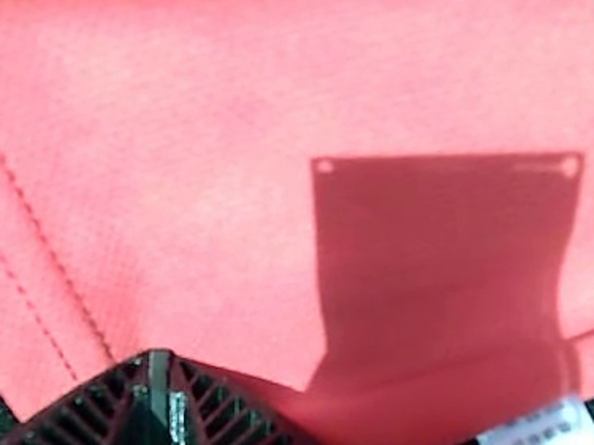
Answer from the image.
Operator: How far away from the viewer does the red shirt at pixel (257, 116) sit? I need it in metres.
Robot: Somewhere near 0.11 m.
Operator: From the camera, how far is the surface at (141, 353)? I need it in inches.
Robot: About 5 in.
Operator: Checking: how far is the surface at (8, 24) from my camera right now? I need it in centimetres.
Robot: Close to 10 cm.
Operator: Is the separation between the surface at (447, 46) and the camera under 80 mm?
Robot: No.
